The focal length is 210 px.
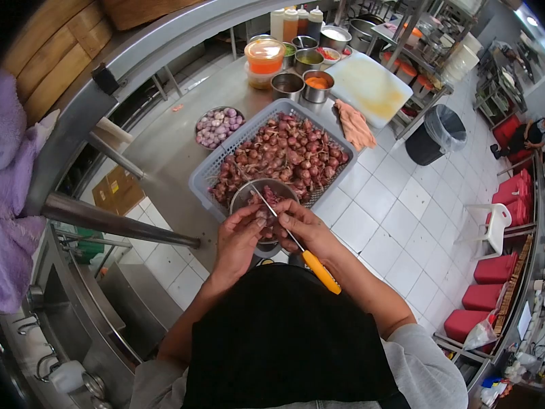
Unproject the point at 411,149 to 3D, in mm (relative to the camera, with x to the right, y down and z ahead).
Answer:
(1241, -516, 1538)

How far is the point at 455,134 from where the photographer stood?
1.14m

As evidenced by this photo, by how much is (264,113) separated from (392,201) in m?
1.34

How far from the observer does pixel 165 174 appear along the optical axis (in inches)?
25.89

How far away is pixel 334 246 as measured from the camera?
1.140 feet

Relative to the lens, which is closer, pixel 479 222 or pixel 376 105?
pixel 376 105

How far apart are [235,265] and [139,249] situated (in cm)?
141.9

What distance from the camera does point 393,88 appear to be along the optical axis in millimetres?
719

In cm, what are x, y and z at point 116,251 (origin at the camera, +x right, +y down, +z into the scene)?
(-123.9, 34.9, 127.9)

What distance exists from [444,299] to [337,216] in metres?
1.22

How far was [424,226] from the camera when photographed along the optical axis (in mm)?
1383

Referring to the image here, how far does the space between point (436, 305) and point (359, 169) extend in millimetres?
1328

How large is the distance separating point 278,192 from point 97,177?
6.222ft

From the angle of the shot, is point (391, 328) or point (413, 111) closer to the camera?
point (391, 328)

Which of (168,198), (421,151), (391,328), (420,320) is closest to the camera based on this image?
(391,328)

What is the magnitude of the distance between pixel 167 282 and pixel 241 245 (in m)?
1.29

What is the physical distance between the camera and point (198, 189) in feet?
1.75

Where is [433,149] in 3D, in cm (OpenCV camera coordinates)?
(138.8, -50.7, 137.8)

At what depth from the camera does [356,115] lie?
2.189 feet

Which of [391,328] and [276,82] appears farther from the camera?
[276,82]

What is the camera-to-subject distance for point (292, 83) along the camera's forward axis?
63.9cm

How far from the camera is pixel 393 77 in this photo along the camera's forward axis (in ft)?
2.38

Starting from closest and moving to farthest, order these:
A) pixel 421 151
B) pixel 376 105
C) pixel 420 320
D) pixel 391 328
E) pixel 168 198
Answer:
pixel 391 328 < pixel 168 198 < pixel 376 105 < pixel 420 320 < pixel 421 151
